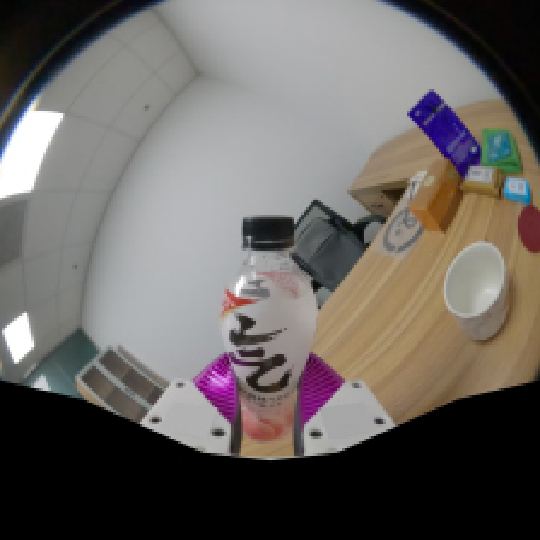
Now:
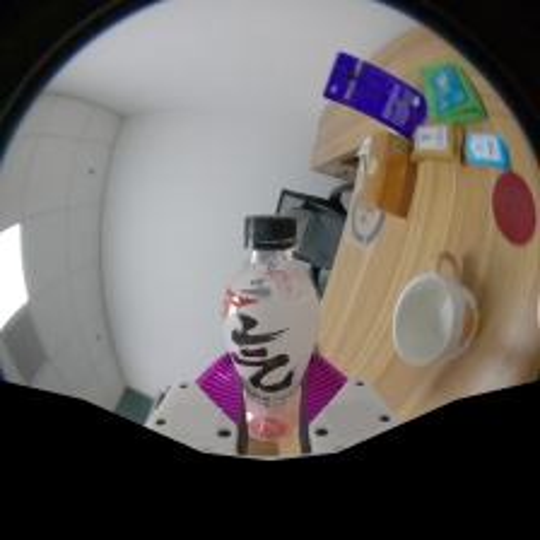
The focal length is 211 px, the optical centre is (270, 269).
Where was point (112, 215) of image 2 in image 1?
[143, 156]
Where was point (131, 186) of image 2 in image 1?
[174, 138]
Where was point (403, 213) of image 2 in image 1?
[444, 227]
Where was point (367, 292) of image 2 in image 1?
[389, 293]
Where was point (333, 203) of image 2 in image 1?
[357, 230]
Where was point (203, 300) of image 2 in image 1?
[192, 273]
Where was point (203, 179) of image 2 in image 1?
[244, 161]
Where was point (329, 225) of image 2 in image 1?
[346, 246]
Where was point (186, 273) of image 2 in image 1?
[187, 241]
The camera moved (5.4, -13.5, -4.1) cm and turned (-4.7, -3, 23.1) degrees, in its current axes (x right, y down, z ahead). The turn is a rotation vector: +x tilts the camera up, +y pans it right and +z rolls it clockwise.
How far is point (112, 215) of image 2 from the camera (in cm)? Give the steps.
Match in image 1: (143, 156)
Lens distortion: too large to triangulate
Depth ~ 157.2 cm
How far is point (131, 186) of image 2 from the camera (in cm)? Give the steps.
Match in image 1: (174, 138)
Lens distortion: too large to triangulate
Depth ~ 150.2 cm
